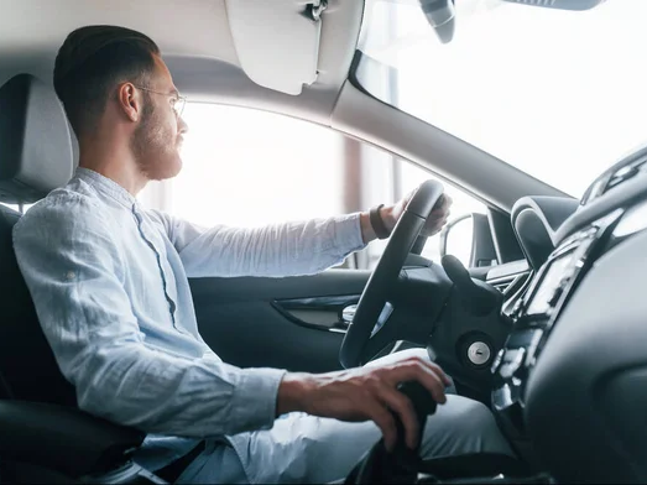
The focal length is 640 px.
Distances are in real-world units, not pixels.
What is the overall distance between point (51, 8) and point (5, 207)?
25.3 inches

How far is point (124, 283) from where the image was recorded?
1105mm

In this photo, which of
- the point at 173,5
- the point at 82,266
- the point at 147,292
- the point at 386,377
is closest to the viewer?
the point at 386,377

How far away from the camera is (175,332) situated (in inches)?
47.6

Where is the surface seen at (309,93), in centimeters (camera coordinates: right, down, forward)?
(-4, -42, 182)

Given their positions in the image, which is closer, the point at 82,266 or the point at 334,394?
the point at 334,394

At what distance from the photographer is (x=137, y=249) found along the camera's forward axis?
1.26 meters

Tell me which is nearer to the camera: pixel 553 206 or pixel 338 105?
pixel 553 206

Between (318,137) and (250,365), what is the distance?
1.93 m

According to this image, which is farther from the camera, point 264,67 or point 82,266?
point 264,67

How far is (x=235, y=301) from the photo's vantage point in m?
1.88

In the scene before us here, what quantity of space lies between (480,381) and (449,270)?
209 millimetres

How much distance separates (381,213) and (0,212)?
0.80 meters

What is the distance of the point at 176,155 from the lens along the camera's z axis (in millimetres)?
1444

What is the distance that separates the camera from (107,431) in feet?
2.81

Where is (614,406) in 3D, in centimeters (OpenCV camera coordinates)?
(39, 22, 88)

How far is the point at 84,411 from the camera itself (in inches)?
35.3

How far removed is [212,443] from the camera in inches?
43.3

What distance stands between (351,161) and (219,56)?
1822 millimetres

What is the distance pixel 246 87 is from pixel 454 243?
83 cm

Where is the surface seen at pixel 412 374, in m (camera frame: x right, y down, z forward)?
(0.10, 0.15, 0.76)

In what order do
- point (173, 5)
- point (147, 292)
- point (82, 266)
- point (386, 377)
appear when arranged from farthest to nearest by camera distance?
point (173, 5) > point (147, 292) > point (82, 266) > point (386, 377)

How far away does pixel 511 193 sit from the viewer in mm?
1637
